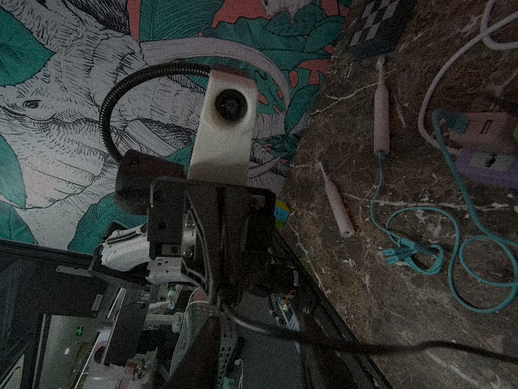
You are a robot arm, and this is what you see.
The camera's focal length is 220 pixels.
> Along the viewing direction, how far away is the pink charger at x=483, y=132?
Approximately 20.5cm
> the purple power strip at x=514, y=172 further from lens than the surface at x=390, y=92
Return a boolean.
False
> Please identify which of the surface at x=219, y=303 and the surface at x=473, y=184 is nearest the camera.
The surface at x=219, y=303
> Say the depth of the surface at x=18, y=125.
Approximately 54.7cm
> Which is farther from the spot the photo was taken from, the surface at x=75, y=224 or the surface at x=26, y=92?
The surface at x=75, y=224
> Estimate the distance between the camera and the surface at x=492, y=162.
Approximately 23.3cm
